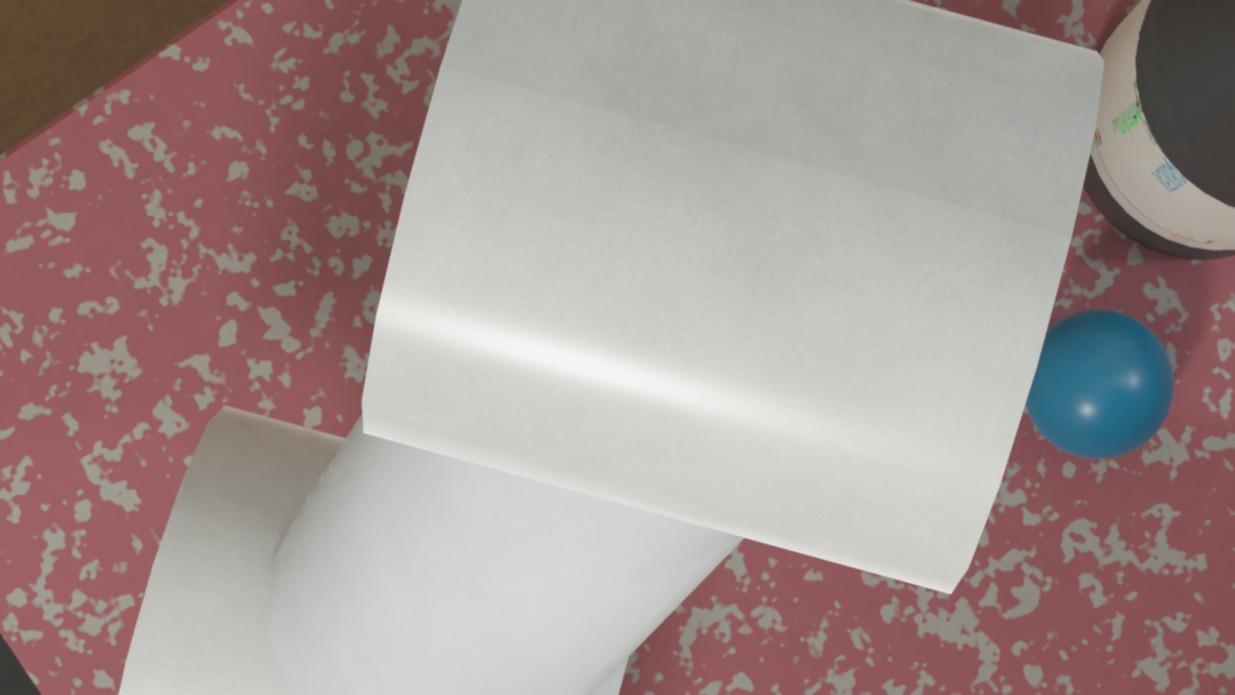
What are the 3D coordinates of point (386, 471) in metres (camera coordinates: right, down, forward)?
(-0.048, 0.026, 0.780)

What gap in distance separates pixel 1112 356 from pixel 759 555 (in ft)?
0.39

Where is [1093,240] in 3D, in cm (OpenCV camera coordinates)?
(13.9, -3.1, 109.3)

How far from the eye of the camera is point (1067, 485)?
3.577 feet

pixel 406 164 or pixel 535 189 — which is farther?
pixel 406 164

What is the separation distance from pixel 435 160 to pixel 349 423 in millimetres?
448

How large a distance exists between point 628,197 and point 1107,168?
40.7cm

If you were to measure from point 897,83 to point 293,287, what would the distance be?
459 mm

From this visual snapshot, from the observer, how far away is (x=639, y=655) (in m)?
1.09

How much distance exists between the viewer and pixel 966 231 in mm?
650

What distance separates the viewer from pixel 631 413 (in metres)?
0.66

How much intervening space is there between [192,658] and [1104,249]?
0.34 meters

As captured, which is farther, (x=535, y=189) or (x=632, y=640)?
(x=632, y=640)

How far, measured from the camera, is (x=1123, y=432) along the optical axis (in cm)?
105.4

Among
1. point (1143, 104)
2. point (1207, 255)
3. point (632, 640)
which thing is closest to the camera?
point (632, 640)

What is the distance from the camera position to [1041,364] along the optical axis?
1059mm

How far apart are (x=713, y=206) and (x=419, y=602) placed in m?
0.17

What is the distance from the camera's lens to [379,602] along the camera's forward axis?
80.8cm

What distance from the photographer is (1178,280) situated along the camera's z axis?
109.3cm

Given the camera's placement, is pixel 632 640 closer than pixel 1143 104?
Yes

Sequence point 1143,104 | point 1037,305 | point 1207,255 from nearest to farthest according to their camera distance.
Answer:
point 1037,305
point 1143,104
point 1207,255

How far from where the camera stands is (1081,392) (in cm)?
105.0

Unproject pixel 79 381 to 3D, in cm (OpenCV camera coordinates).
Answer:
(-15.7, 1.0, 109.4)
